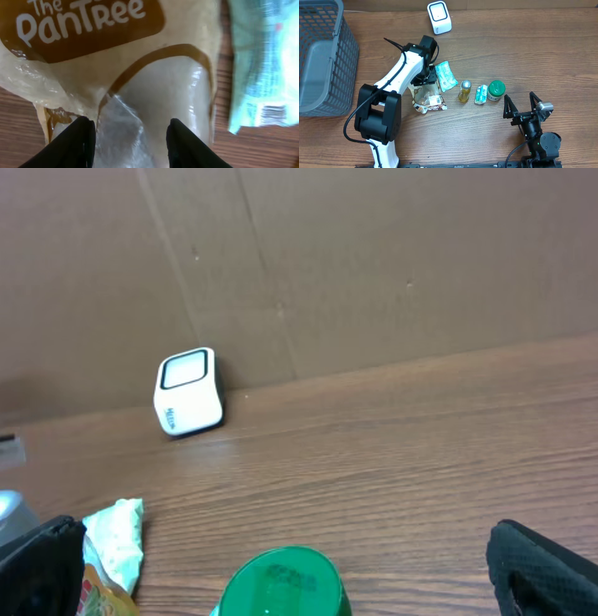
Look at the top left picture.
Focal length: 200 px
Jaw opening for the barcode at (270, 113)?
Roughly 16 millimetres.

